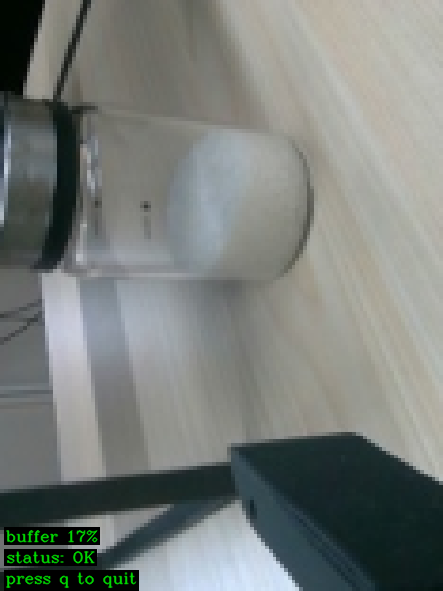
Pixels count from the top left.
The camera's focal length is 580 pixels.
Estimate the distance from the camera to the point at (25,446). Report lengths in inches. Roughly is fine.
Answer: The depth of the point at (25,446) is 54 inches.
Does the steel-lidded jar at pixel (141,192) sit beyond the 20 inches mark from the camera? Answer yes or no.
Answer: no
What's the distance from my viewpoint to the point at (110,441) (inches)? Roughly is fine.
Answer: The depth of the point at (110,441) is 19 inches.
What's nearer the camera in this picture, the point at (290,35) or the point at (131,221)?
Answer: Measured from the camera, the closer of the point at (290,35) and the point at (131,221) is the point at (131,221).
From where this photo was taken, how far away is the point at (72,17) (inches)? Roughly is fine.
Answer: Measured from the camera, the point at (72,17) is 25 inches away.
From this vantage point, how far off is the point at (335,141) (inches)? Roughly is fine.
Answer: The range from the camera to the point at (335,141) is 9 inches.
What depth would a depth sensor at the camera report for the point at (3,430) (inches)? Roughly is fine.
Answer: From the viewpoint of this photo, the point at (3,430) is 54 inches away.
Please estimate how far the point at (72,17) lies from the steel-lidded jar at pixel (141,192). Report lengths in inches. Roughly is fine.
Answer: As the crow flies, the point at (72,17) to the steel-lidded jar at pixel (141,192) is 21 inches.
